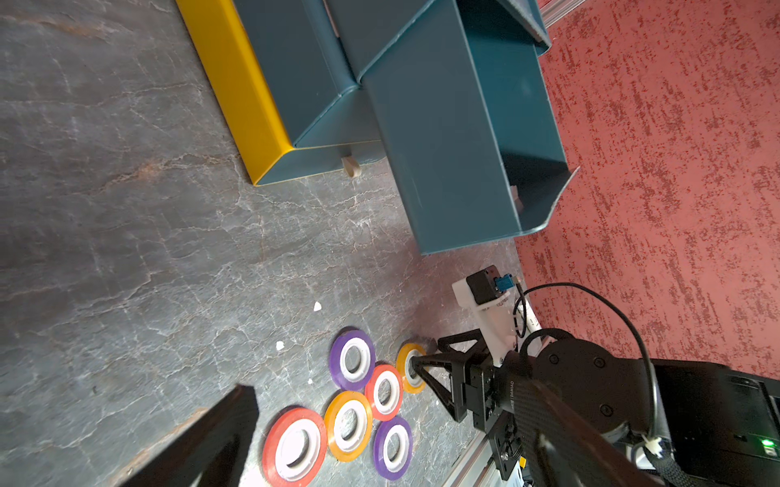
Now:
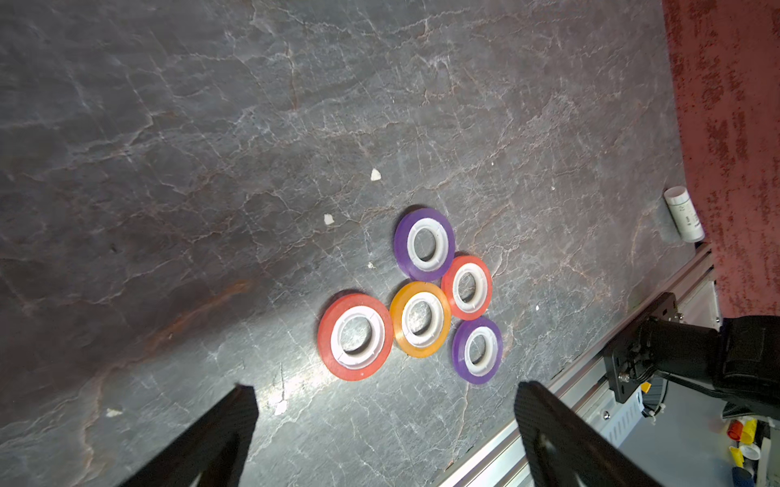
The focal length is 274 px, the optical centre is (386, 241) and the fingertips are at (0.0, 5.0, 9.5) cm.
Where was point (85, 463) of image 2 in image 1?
out of view
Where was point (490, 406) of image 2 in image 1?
out of view
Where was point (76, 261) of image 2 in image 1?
[56, 407]
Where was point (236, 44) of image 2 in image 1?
[223, 219]
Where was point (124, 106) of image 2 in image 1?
[129, 269]
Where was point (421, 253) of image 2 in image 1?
[349, 366]
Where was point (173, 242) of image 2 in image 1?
[149, 379]
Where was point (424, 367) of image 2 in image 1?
[350, 471]
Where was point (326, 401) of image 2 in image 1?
out of view
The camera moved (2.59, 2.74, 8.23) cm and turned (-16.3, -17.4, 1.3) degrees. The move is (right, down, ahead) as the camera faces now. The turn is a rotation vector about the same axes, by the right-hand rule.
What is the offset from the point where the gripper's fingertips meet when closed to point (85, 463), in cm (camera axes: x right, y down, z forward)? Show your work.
In image 1: out of view, so can't triangulate
Depth ≈ 13.1 cm
Right of the camera ≈ -14.5 cm
Down from the camera ≈ 10.0 cm
From the fingertips = (right, down, depth) − fingertips = (-14.5, 10.0, 13.1) − (0.0, 5.0, 9.5) = (-14.5, 5.0, 3.6) cm
Between the fingers? no
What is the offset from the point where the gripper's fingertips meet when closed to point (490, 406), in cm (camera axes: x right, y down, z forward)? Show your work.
In image 1: out of view, so can't triangulate
Depth ≈ 25.3 cm
Right of the camera ≈ 9.6 cm
Down from the camera ≈ 14.3 cm
From the fingertips = (right, down, depth) − fingertips = (9.6, 14.3, 25.3) − (0.0, 5.0, 9.5) = (9.6, 9.3, 15.8) cm
Between the fingers? no
